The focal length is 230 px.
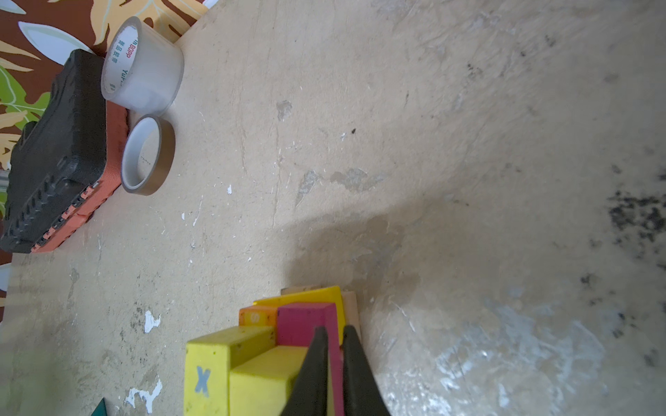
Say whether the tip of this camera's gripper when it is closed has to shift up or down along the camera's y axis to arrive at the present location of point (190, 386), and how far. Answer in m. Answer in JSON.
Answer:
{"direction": "down", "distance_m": 0.024}

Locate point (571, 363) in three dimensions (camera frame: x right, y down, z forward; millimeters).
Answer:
(105, 64, 102)

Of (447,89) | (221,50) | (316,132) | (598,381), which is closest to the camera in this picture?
(598,381)

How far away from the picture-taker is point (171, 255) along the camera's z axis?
247mm

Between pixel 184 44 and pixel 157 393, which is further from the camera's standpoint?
pixel 184 44

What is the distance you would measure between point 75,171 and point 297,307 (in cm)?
33.0

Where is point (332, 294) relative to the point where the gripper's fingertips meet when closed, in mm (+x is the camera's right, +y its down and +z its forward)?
(1, -4, 38)

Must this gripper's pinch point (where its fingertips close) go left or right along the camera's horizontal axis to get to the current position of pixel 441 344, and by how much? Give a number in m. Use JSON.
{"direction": "right", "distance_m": 0.059}

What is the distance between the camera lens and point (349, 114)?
0.17 m

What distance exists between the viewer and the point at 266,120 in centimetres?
21.0

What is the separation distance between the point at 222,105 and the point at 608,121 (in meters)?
0.28

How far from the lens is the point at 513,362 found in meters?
0.11

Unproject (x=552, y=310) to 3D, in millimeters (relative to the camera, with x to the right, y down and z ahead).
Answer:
(101, 45, 107)

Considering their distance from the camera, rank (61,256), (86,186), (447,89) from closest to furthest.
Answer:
(447,89) → (86,186) → (61,256)

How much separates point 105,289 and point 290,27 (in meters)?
0.37

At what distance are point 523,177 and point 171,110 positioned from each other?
35.8 cm

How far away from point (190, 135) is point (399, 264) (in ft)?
0.85

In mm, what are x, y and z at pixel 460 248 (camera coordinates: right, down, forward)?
(70, 21, 127)

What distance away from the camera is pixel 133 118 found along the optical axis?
0.34m

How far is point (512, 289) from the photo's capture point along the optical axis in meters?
0.12

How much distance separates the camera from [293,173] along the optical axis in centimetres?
18.8

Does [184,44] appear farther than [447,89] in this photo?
Yes

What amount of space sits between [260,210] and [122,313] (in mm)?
233

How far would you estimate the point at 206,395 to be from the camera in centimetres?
9.9

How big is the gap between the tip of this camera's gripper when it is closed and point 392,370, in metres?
0.07

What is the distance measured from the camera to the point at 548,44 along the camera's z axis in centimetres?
12.2

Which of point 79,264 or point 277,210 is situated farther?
point 79,264
